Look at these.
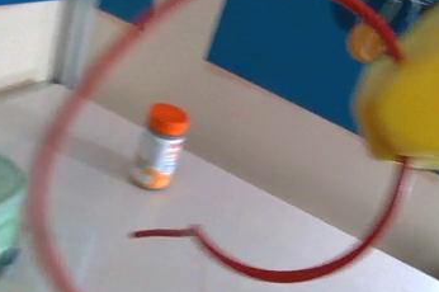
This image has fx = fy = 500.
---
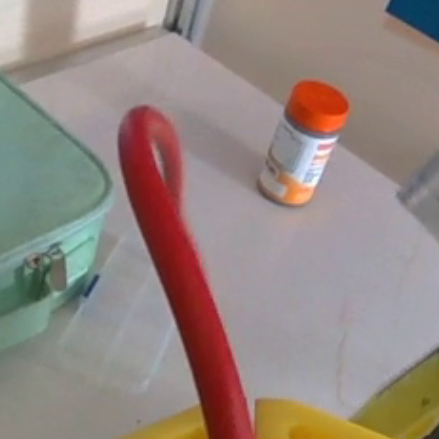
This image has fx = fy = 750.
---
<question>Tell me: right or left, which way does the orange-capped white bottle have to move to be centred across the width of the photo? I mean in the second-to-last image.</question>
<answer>Right</answer>
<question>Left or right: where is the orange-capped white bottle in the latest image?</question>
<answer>Right</answer>
